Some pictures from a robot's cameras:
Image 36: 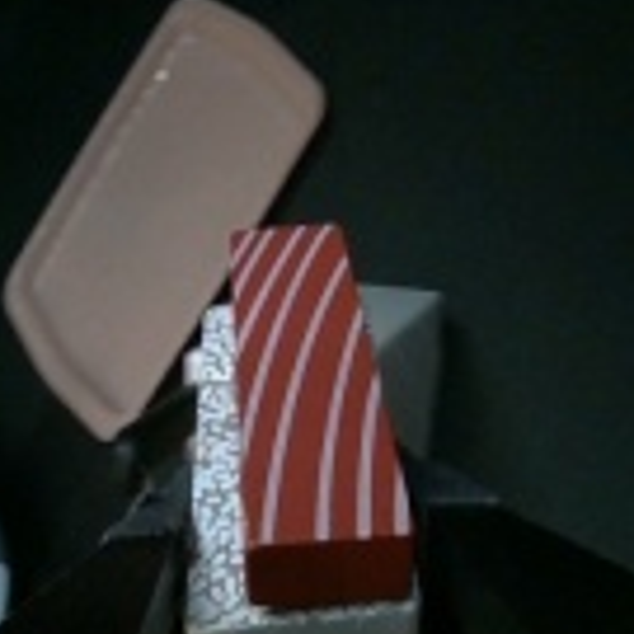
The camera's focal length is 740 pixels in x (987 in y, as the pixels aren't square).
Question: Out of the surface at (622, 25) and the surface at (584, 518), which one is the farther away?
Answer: surface at (622, 25)

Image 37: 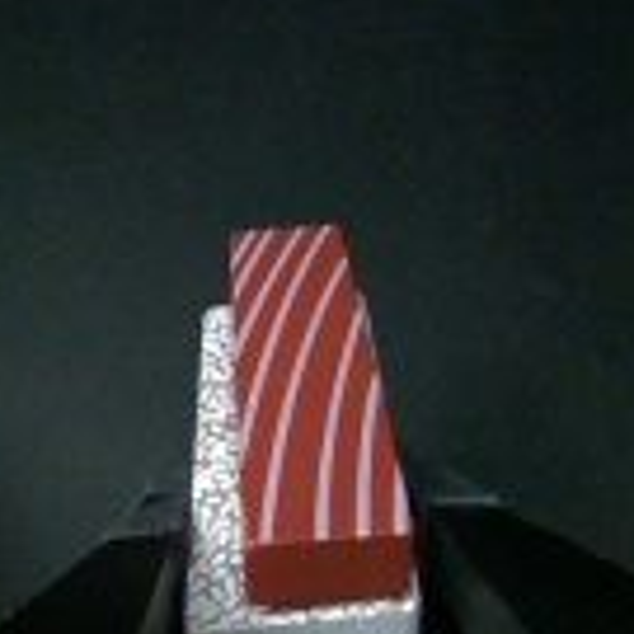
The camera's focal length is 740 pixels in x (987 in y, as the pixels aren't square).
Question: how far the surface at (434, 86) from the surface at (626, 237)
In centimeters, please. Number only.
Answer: 7.5

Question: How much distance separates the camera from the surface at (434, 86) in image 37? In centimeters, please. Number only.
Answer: 26.7

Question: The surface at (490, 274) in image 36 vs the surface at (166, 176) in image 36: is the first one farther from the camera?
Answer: No

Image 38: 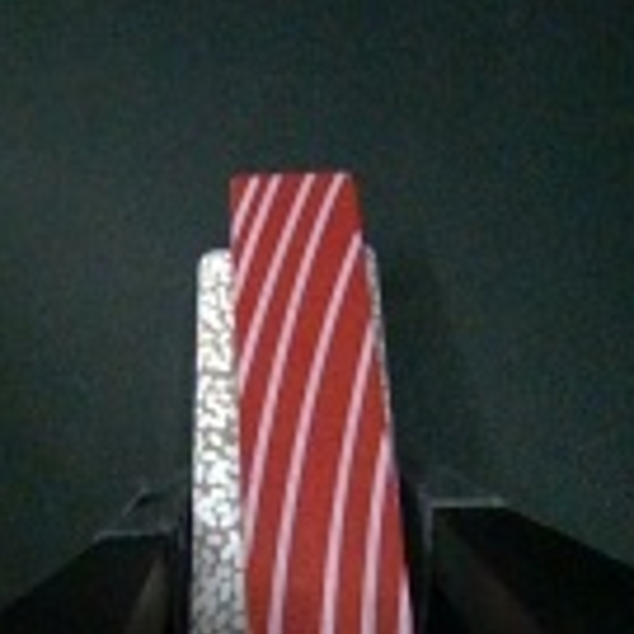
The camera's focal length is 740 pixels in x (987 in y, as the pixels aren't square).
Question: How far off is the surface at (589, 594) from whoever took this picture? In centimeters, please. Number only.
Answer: 8.9

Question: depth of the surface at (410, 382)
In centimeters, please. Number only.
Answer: 15.8

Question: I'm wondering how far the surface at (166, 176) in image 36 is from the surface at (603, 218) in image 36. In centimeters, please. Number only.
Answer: 28.5

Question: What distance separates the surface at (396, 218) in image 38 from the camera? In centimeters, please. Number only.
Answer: 16.8

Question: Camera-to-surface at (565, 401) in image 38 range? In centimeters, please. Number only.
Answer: 15.6

